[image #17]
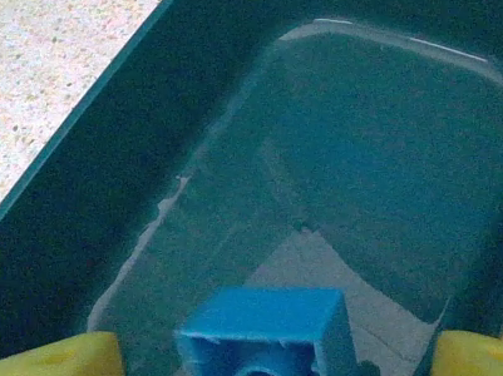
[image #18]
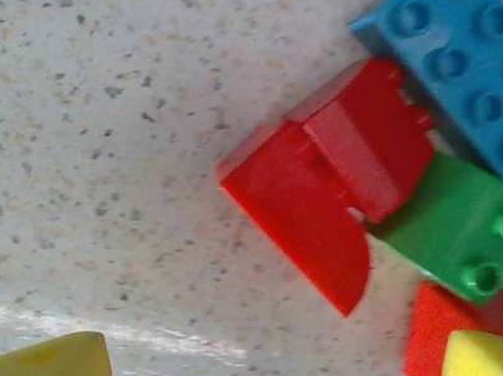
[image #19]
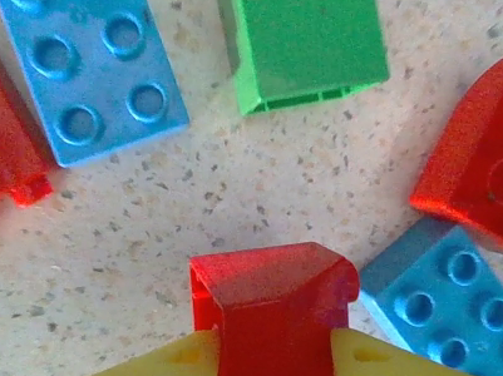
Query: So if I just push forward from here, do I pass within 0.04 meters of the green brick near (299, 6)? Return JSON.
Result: {"value": false}
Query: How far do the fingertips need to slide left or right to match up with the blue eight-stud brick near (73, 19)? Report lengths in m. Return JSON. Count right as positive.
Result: {"right_m": -0.046}
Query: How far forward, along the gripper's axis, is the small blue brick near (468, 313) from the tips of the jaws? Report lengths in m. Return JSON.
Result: {"value_m": 0.033}
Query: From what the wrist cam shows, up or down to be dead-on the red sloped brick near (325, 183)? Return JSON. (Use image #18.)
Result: {"value": "up"}
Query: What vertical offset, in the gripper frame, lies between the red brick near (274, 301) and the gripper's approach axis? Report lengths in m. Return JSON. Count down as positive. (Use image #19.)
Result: {"down_m": -0.020}
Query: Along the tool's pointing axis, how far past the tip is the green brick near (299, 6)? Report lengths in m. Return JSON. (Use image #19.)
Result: {"value_m": 0.046}
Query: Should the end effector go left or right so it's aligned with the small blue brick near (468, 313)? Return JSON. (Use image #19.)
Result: {"value": "right"}
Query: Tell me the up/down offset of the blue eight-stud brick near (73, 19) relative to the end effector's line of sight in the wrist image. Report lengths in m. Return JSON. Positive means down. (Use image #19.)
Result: {"down_m": -0.055}
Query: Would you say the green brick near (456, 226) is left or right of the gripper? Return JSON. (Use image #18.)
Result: {"value": "right"}
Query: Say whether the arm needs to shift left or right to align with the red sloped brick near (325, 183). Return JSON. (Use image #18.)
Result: {"value": "right"}
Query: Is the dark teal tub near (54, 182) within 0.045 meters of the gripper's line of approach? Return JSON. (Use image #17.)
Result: {"value": false}
